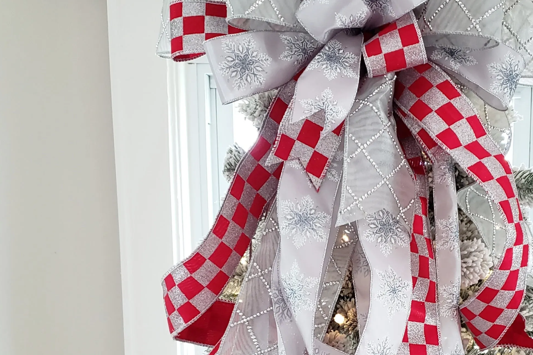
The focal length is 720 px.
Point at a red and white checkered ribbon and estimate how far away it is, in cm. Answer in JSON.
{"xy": [495, 178], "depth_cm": 63.9}
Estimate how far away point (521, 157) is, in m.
1.335
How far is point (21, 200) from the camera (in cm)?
121.9
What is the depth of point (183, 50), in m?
0.668
